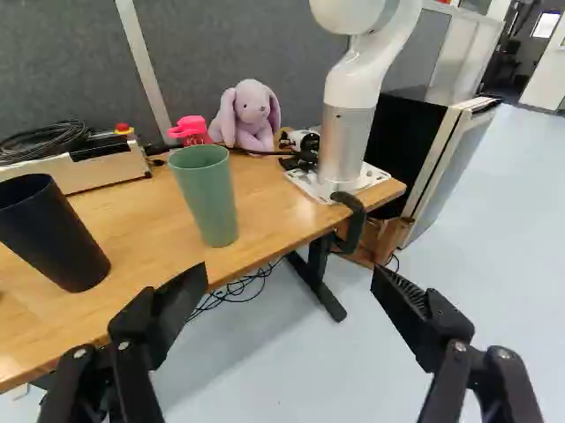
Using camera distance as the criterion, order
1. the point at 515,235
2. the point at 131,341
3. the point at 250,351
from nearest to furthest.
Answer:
1. the point at 131,341
2. the point at 250,351
3. the point at 515,235

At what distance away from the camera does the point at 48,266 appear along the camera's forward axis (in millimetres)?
265

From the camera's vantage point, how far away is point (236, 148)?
2.292ft

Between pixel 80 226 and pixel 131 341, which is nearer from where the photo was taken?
pixel 131 341

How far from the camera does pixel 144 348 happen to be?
0.106m

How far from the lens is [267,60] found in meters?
0.766

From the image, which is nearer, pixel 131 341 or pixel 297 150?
pixel 131 341

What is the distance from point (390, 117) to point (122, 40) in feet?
3.444

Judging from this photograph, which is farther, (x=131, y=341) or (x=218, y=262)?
(x=218, y=262)

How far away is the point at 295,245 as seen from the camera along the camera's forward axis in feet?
1.332

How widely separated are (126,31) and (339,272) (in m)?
1.193

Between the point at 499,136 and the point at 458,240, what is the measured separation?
2.727 metres

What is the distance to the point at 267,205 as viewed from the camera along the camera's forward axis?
0.484 metres

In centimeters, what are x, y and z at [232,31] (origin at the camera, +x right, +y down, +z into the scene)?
(-18.4, -60.0, 66.0)

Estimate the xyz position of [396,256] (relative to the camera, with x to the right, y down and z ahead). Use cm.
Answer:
(62.5, 21.1, 124.3)

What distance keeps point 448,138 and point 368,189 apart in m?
0.618

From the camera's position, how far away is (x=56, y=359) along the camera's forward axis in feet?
0.807

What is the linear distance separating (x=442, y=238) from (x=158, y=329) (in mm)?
1620

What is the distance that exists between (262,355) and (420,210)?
99.7 cm

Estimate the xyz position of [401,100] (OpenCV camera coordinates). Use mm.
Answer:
(506, -547, 960)

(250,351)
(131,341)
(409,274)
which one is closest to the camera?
(131,341)

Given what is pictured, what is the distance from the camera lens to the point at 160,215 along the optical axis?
17.77 inches

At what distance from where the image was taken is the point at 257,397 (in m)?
0.727
